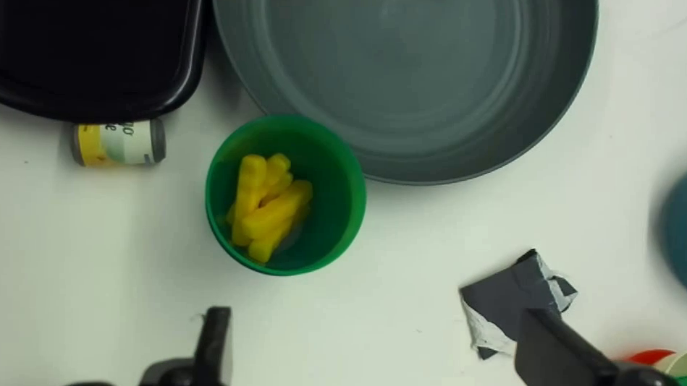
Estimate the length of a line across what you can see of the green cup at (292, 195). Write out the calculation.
Physical span ≈ 7.9 cm
Edges: (205, 195), (365, 195)
Span in pixels = 365 - 205 = 160 px
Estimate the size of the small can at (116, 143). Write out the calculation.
Physical span ≈ 5.4 cm
Edges: (72, 147), (165, 140)
Span in pixels = sqrt((165 - 72)^2 + (147 - 140)^2) = 93 px
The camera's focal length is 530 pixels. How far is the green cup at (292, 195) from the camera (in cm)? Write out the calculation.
Depth = focal length * physical span / span in pixels = 530 * 7.9 / 160 = 26.2 cm
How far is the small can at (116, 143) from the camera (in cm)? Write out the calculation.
Depth = focal length * physical span / span in pixels = 530 * 5.4 / 93 = 30.8 cm
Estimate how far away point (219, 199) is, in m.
0.28
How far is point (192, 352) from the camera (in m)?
0.34
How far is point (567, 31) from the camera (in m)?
0.35
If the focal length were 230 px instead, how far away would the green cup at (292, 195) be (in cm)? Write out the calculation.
Depth = focal length * physical span / span in pixels = 230 * 7.9 / 160 = 11.4 cm
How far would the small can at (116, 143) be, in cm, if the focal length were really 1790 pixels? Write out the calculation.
Depth = focal length * physical span / span in pixels = 1790 * 5.4 / 93 = 103.9 cm
